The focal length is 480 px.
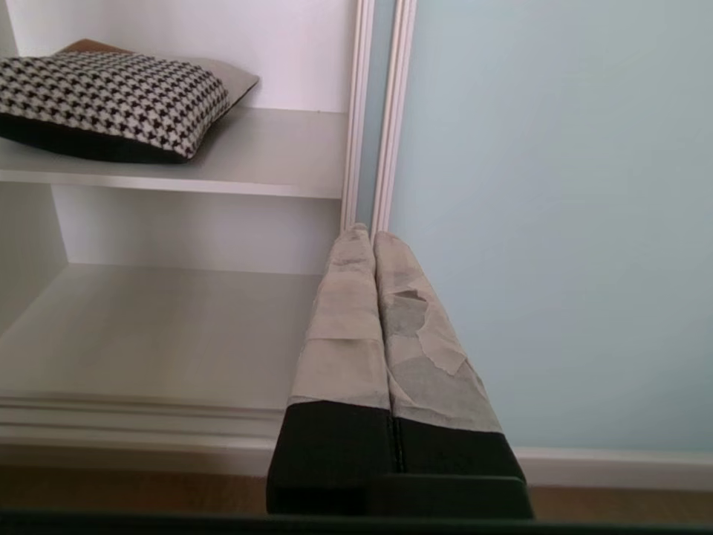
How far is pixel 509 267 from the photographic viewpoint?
66.6 cm

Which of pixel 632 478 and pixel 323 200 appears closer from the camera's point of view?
pixel 632 478

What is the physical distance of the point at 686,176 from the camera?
60.4 cm

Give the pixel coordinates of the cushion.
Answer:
[79,97]

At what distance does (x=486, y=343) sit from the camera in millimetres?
734

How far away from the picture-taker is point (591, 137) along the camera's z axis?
1.895 ft

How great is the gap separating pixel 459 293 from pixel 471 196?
0.145 m

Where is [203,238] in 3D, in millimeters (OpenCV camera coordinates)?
(-392, -72, 1207)

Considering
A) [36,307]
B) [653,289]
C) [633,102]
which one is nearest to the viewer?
[633,102]

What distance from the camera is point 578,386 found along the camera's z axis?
0.783 m

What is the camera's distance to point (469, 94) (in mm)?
548

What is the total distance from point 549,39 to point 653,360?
0.521 meters

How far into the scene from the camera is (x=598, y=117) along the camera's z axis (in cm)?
56.6

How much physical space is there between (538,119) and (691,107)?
0.553 feet

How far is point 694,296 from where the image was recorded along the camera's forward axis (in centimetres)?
70.4

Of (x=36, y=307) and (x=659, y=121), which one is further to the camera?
(x=36, y=307)

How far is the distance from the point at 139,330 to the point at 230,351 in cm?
21.5

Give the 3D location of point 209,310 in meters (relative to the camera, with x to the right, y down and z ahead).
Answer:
(-0.346, 0.103, 1.113)
